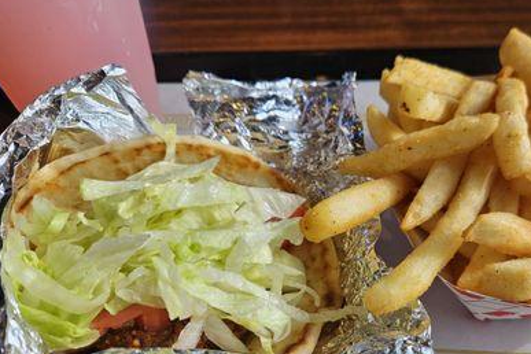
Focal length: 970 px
camera range to the tomato slice at pixel (131, 314) (cm) = 35.6
